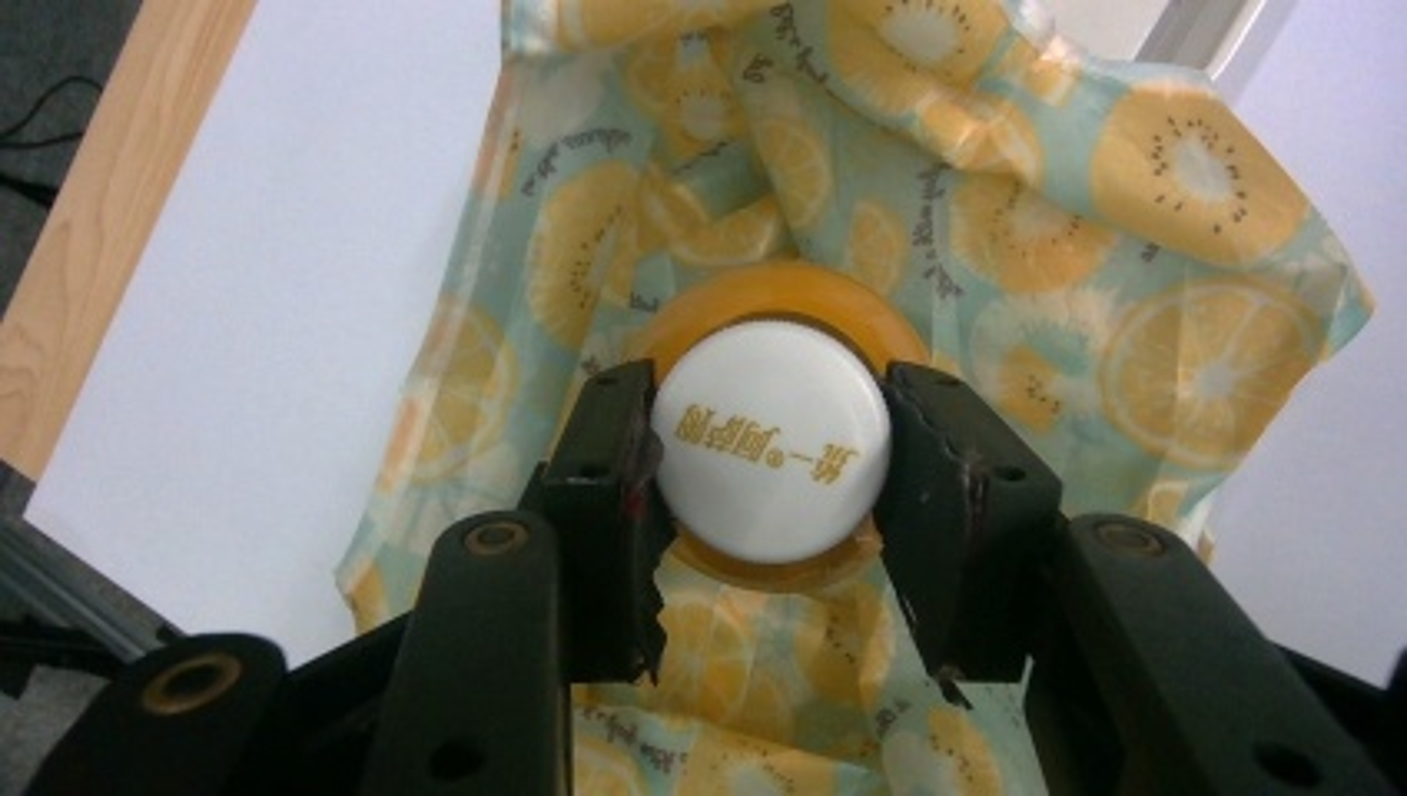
| the white bottle cap at pixel [768, 422]_width | 0.029 metres |
| camera depth of the white bottle cap at pixel [768, 422] | 0.095 metres |
